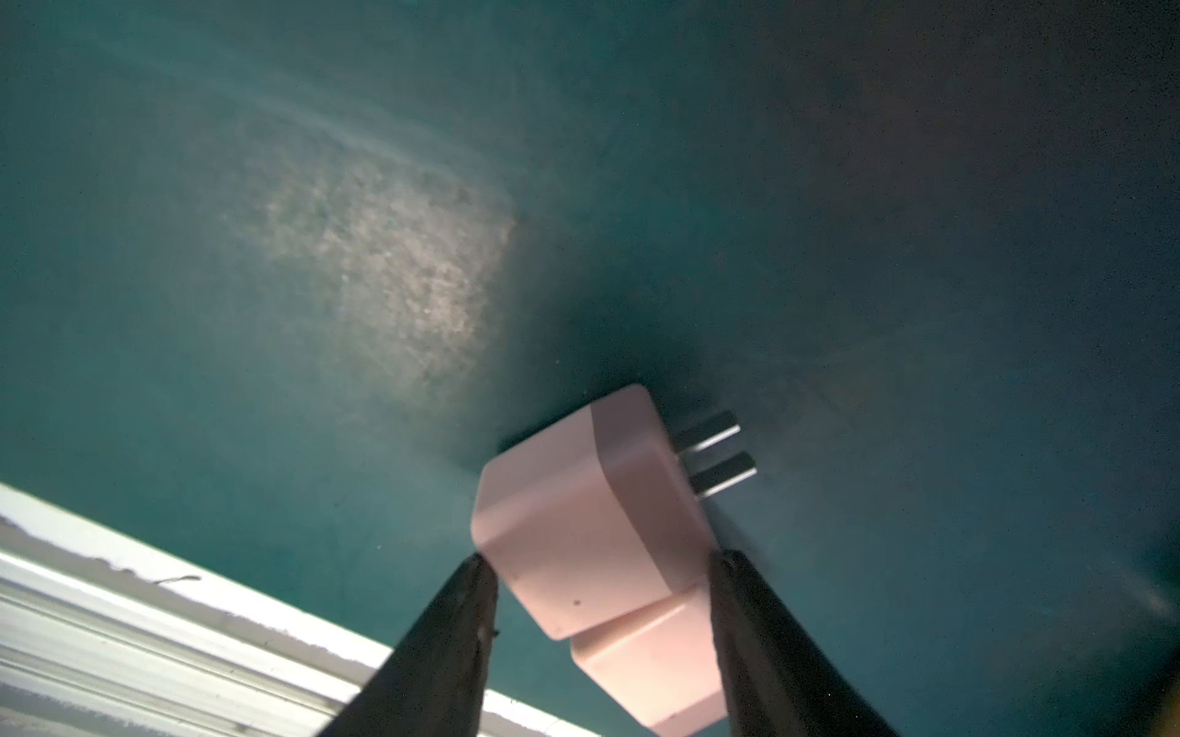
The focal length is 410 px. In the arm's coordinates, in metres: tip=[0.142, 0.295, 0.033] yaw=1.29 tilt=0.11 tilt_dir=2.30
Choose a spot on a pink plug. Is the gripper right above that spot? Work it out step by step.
Pink plug: at (576, 505)
Where the gripper would land: (588, 595)
Offset right in the image ≈ -0.003 m
Offset up in the image ≈ 0.024 m
Image right, in the arm's axes = (cos(yaw), sin(yaw)) = (cos(1.29), sin(1.29)) = (0.277, 0.961)
Image up, in the arm's axes = (-sin(yaw), cos(yaw)) = (-0.961, 0.277)
Move = offset right * image right + offset up * image up = -0.003 * (0.277, 0.961) + 0.024 * (-0.961, 0.277) = (-0.024, 0.004) m
New position = tip + move = (0.142, 0.295) + (-0.024, 0.004) = (0.118, 0.299) m
Length of the move = sqrt((-0.024)^2 + 0.004^2) = 0.024 m
Lined up (within 0.02 m)? 0.024 >= 0.02, so no
